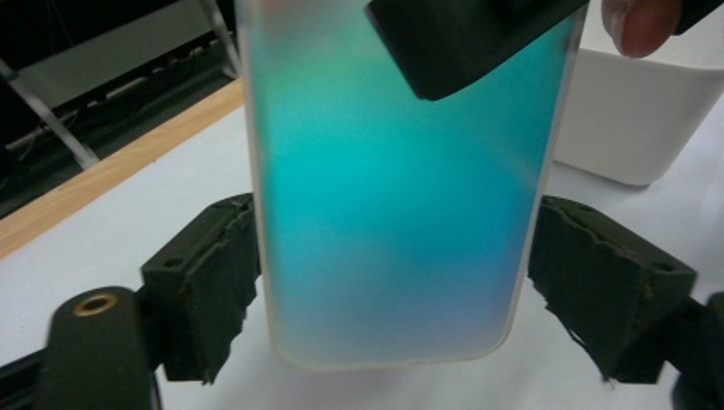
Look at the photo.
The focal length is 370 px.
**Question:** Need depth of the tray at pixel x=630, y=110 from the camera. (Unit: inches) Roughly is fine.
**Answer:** Roughly 9 inches from the viewpoint.

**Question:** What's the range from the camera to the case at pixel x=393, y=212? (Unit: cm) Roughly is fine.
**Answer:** 8 centimeters.

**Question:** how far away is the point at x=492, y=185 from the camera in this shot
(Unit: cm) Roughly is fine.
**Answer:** It's about 8 centimeters away.

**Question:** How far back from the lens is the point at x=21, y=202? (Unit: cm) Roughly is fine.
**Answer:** I'd estimate 139 centimeters.

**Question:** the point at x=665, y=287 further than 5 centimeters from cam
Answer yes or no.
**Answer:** yes

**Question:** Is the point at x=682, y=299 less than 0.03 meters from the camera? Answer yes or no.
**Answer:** no

